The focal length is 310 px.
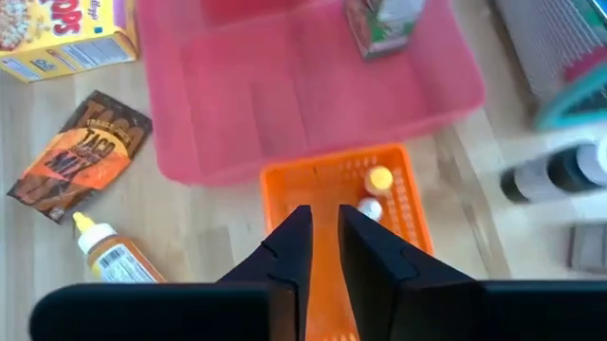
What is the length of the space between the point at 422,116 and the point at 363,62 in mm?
80

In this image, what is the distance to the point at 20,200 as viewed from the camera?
261mm

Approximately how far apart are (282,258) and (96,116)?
320 millimetres

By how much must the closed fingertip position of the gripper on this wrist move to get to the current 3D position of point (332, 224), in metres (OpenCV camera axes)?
(0.017, 0.032, 0.166)

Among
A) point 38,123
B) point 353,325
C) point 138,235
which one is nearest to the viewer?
point 353,325

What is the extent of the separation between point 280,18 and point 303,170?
186mm

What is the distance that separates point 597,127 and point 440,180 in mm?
162

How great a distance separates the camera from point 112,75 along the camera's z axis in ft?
1.05

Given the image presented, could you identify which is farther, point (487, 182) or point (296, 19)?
point (296, 19)

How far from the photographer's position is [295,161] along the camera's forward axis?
231 mm

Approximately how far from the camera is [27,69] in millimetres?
302

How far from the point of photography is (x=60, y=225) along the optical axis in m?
0.28

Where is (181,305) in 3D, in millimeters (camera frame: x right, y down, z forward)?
(-14, 16, 35)

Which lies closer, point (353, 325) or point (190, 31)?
point (353, 325)

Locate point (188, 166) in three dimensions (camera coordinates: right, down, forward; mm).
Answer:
(-101, -2, 275)

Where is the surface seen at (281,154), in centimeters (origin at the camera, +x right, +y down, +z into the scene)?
(-1.9, -1.3, 29.3)

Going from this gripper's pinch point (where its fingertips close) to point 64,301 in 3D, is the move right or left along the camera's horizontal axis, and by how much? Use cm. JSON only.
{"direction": "left", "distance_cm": 3.8}

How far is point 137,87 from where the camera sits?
31.5cm

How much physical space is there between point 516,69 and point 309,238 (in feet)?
1.08

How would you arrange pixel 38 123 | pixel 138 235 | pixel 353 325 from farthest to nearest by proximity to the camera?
pixel 38 123 > pixel 138 235 > pixel 353 325

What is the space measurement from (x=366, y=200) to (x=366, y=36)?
6.17 inches

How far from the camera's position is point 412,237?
234 millimetres

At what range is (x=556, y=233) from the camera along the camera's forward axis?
0.27 meters

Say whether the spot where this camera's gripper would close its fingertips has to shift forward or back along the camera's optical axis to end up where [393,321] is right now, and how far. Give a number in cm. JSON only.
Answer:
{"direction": "back", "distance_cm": 4.7}

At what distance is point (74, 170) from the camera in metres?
0.28

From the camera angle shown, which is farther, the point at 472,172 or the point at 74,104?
the point at 74,104

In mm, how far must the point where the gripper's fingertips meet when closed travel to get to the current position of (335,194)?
173
